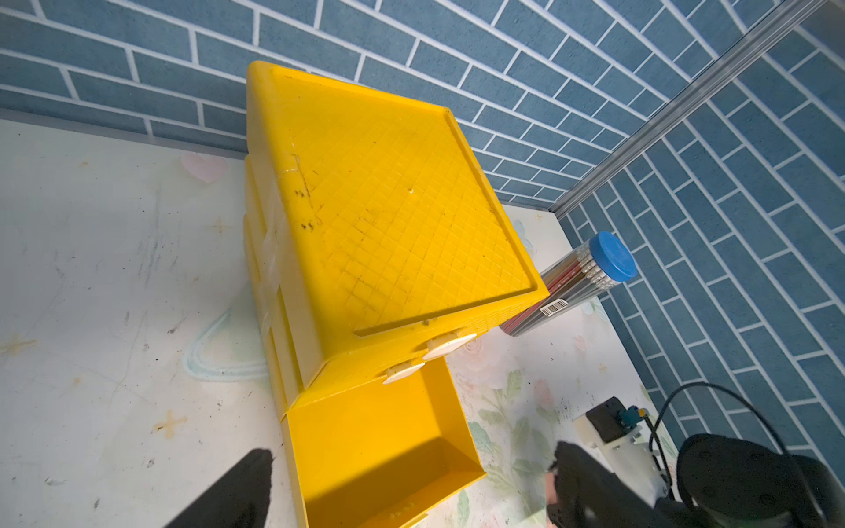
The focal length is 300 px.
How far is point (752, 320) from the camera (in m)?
0.54
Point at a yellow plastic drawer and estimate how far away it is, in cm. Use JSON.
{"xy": [391, 254], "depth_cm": 18.7}
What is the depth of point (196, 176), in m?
0.39
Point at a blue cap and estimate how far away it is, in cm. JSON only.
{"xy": [611, 255], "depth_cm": 37.3}
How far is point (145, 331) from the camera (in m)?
0.29
